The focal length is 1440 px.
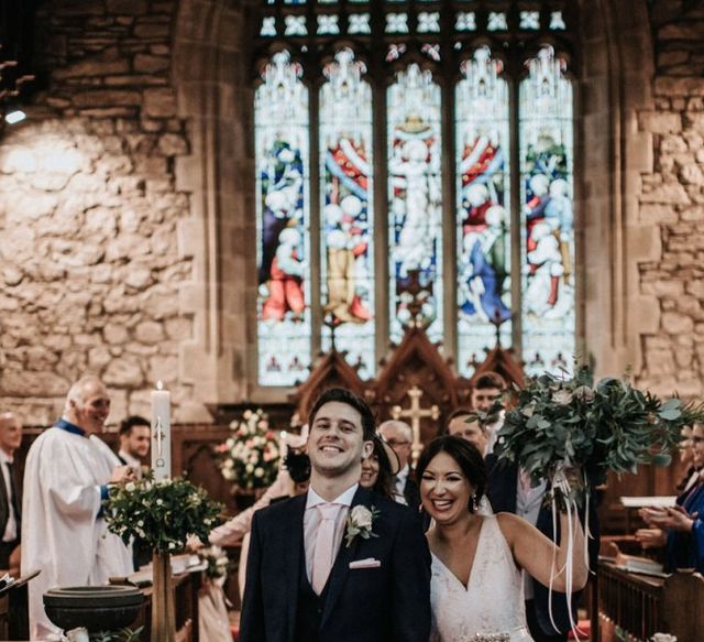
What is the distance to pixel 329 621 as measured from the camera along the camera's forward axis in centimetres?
354

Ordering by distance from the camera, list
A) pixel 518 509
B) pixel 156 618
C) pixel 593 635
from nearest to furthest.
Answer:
pixel 156 618 → pixel 518 509 → pixel 593 635

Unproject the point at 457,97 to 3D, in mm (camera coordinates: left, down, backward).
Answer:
(-876, -1863, -12000)

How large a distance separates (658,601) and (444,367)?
555 cm

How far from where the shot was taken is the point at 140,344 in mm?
11245

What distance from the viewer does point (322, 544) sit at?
364cm

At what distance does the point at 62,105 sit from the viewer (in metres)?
11.4

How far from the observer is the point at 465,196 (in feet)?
39.1

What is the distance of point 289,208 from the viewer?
12.0 m

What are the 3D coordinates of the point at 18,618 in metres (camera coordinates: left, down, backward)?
(1.25, 1.11, -5.39)

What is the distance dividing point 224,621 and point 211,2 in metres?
5.58

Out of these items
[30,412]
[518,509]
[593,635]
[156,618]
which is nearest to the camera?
[156,618]

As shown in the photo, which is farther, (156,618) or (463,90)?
(463,90)

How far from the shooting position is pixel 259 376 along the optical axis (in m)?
11.8

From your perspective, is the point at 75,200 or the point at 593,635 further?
the point at 75,200

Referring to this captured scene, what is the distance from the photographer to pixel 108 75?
11.4m

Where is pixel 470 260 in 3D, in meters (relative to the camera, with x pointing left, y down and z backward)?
(-0.97, -0.50, -11.84)

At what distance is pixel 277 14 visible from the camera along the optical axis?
1201 centimetres

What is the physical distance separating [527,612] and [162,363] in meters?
6.72

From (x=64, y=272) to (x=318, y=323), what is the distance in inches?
82.6

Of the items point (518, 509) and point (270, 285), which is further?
point (270, 285)

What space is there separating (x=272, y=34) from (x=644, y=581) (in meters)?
7.42

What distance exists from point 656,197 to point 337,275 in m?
2.64
